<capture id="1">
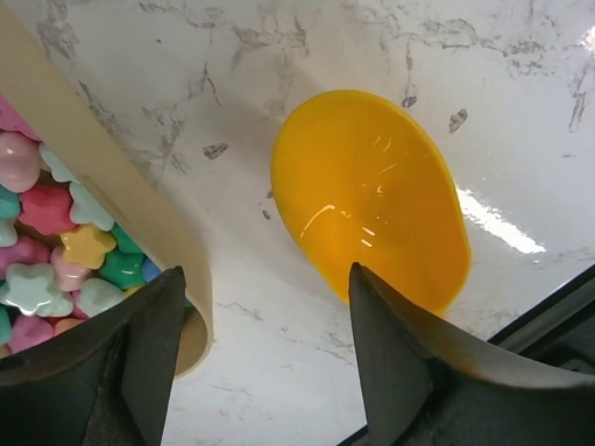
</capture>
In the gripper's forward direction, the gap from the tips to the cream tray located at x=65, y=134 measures 3 cm.
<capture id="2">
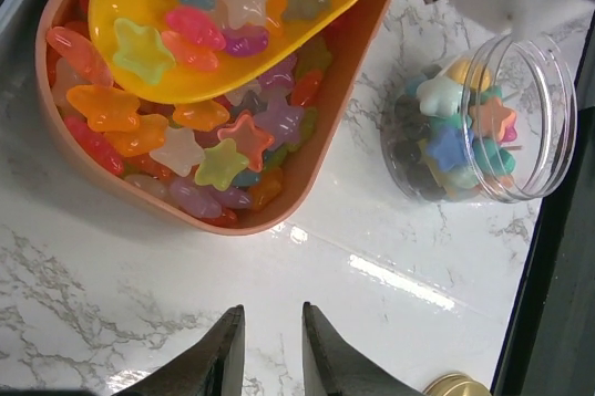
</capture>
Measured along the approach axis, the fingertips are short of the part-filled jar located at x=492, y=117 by 12 cm.
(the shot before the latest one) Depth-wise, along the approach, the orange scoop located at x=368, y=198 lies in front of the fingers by 5 cm.
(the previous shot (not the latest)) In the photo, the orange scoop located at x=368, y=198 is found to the right of the gripper.
